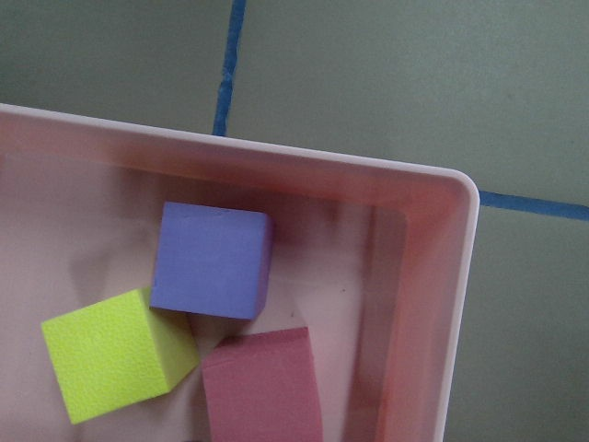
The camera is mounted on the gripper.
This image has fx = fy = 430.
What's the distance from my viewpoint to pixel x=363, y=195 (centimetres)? Approximately 27.5 cm.
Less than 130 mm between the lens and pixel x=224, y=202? No.
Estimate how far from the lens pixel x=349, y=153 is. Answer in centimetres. Approximately 30.6 cm.
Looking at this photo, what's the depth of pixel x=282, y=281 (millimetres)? Approximately 301 mm.
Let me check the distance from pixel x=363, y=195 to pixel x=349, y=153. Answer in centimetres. Approximately 4.5 cm.
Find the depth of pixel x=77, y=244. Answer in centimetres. Approximately 31.1 cm.
